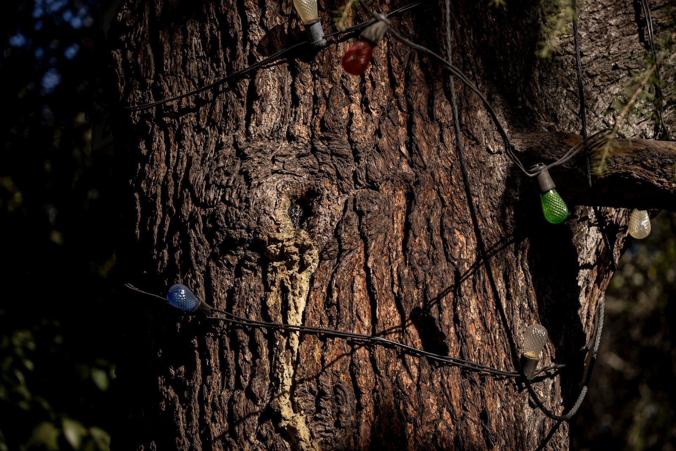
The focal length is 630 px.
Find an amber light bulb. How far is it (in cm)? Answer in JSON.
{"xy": [532, 348], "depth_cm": 80.3}
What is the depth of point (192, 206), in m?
0.79
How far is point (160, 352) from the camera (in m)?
0.81
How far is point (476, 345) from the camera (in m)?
0.79
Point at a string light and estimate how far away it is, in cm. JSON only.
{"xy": [549, 196], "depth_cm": 75.4}
